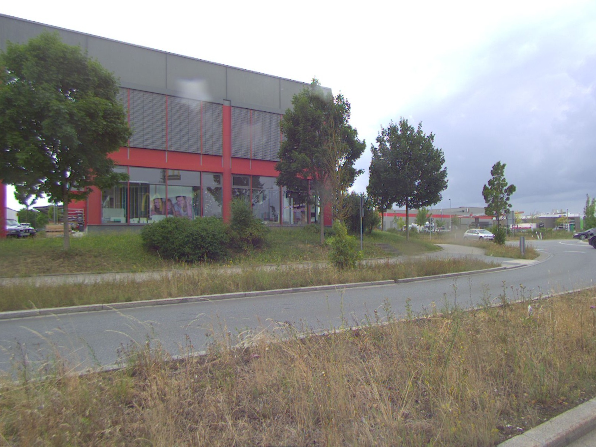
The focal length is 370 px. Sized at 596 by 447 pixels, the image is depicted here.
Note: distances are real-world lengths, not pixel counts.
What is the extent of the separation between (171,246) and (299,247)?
691 centimetres

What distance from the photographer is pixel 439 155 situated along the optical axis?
82.4 feet

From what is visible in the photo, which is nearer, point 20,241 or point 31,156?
point 31,156

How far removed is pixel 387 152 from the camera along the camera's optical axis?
23.9 meters

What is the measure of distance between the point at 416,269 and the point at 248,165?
51.9 ft

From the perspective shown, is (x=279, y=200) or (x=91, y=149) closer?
(x=91, y=149)

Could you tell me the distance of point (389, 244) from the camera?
73.6 ft

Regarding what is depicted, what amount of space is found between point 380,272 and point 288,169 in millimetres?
9837

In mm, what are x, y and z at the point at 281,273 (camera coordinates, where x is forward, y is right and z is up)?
(10899, -502, -1432)

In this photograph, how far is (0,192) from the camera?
18.6 metres

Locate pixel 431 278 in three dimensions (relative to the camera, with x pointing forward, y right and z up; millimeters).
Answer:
(12258, 4423, -1752)

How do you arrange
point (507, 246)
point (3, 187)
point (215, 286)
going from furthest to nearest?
point (507, 246), point (3, 187), point (215, 286)

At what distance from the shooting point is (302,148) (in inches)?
777

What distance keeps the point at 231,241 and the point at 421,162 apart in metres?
13.1

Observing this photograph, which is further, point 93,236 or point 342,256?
point 93,236

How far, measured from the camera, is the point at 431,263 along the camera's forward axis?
534 inches

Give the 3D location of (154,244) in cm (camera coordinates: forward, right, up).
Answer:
(1644, -653, -92)

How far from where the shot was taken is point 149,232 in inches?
589

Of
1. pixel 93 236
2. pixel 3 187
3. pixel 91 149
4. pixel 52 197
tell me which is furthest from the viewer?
pixel 3 187

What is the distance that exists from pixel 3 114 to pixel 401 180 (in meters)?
20.0

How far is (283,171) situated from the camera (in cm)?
2030

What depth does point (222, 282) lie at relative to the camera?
30.6 feet

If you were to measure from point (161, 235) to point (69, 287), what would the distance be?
23.2 ft
